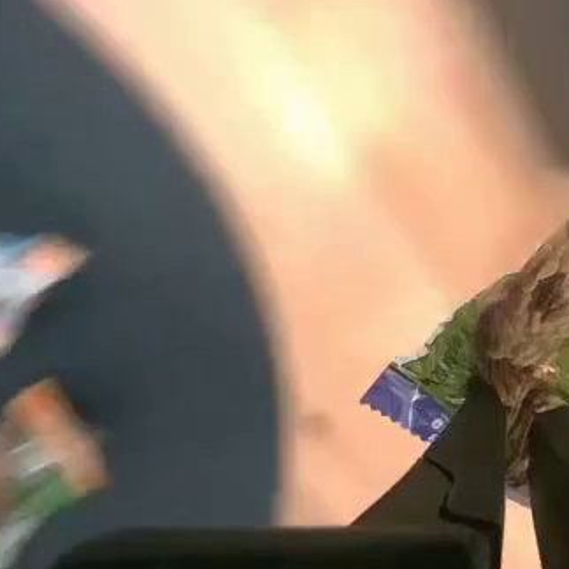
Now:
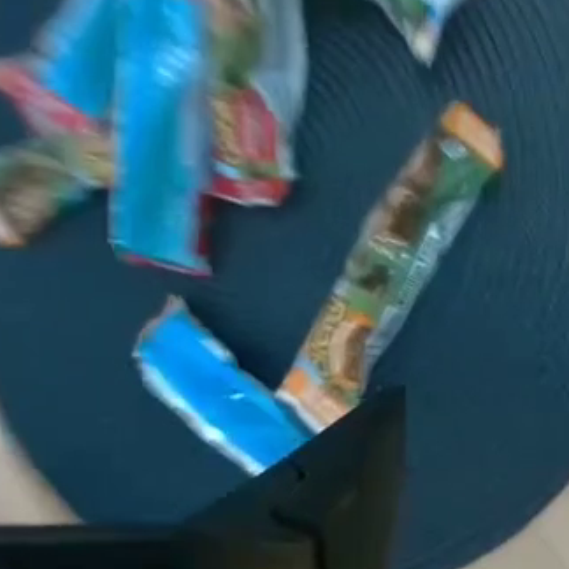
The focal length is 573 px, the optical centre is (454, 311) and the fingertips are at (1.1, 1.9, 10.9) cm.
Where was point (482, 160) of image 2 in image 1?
[71, 477]
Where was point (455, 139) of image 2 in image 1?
[35, 439]
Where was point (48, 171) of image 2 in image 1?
out of view
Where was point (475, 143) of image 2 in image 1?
[62, 447]
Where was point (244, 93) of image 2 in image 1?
out of view
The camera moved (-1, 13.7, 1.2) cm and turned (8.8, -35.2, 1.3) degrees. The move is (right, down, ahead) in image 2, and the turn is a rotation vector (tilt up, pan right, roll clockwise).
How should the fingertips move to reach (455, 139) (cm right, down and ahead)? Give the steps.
Match in image 1: (35, 439)
Lens distortion: small
With the camera's turn undone = (35, 439) rotated by (-8.8, 35.2, -1.3) degrees = (441, 507)
Disparity in y = 507 - 139 = 368 px
Pixels from centre = 507 - 311 = 196 px
Depth = (focal length * move down - pixels from centre * move ahead) / disparity = (573 * 13.7 - 196 * 1.2) / 368 = (7850.1 - 235.2) / 368 = 7614.9 / 368 = 20.7 cm
Right of the camera = (x - centre x) * depth / focal length = (455 - 454) * 20.7 / 573 = 0.0 cm
Down from the camera = (y - centre y) * depth / focal length = (139 - 311) * 20.7 / 573 = -6.2 cm
From the fingertips = (right, down, depth) - fingertips = (0.0, -6.2, 20.7) - (1.1, 1.9, 10.9) = (-1.1, -8.1, 9.8) cm
Between the fingers? no
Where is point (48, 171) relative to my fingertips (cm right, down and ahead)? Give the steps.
Match in image 1: out of view, so can't triangulate
Depth ≈ 25.6 cm
Right of the camera ≈ -18.4 cm
Down from the camera ≈ -6.4 cm
From the fingertips = (right, down, depth) - fingertips = (-18.4, -6.4, 25.6) - (1.1, 1.9, 10.9) = (-19.5, -8.3, 14.7) cm
Between the fingers? no
